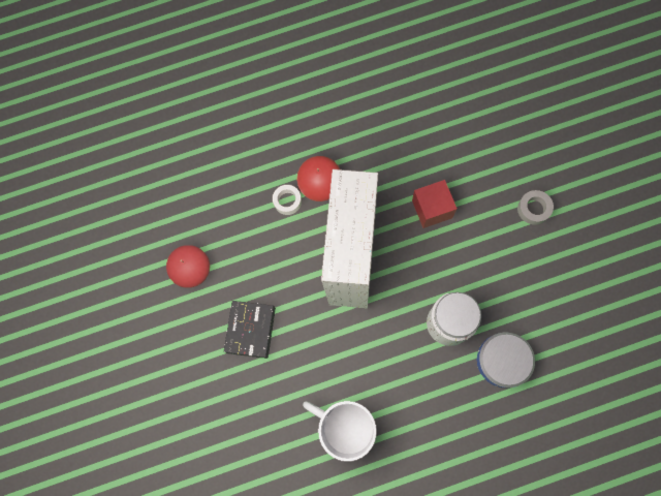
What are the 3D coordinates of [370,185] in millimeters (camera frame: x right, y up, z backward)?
(55, 87, -887)

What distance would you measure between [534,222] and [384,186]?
25.7cm

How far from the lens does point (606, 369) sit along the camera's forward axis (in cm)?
101.5

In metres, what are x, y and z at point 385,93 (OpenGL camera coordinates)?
(0.099, 0.277, -1.150)

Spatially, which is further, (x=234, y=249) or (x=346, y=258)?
(x=234, y=249)

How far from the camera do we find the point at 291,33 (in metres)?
1.189

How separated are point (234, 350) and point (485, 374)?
0.395 meters

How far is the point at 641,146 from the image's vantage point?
3.618ft

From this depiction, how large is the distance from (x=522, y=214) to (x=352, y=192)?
343 millimetres

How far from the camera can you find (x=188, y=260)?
1024 millimetres

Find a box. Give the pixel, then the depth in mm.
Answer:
(349, 238), 870 mm

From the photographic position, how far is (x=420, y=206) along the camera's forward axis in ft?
3.412

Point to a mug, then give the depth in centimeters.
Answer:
(345,430), 100.7 centimeters

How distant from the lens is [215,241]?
43.21 inches

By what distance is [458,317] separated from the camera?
0.943 metres

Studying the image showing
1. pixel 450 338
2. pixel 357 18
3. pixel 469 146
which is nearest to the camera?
pixel 450 338

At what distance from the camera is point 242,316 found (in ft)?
3.390

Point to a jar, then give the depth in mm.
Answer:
[453,318], 942 mm

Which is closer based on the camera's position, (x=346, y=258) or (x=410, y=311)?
(x=346, y=258)

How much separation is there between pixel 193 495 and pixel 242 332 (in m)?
0.262
